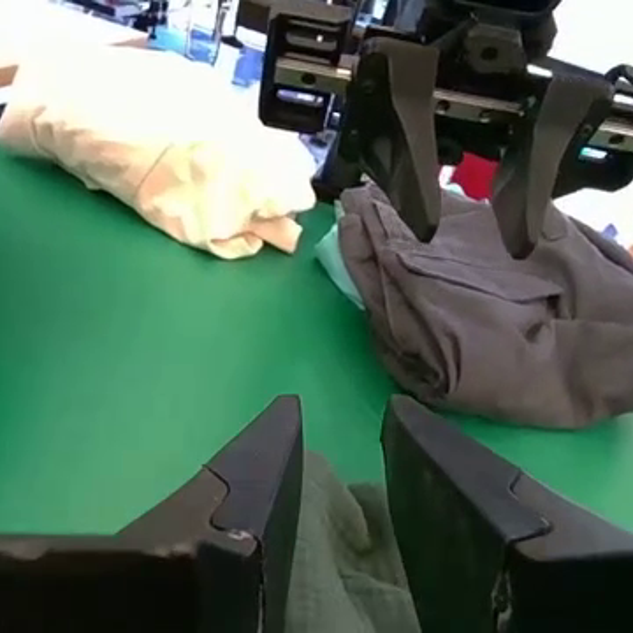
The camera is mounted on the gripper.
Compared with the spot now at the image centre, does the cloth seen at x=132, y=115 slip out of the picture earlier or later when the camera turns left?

later

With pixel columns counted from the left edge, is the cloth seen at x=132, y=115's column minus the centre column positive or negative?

negative

